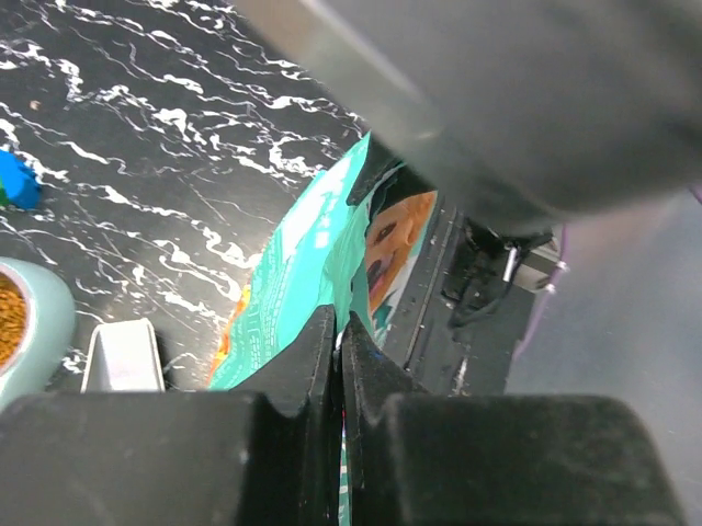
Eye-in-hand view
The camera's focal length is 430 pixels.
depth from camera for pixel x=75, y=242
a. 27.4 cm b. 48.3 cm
b
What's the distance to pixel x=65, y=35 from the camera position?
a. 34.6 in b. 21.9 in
b
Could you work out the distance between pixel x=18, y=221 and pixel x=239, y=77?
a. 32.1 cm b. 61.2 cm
a
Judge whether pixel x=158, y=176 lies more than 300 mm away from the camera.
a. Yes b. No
a
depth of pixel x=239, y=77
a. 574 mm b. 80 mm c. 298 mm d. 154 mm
a
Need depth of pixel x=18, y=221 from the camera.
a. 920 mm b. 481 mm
b
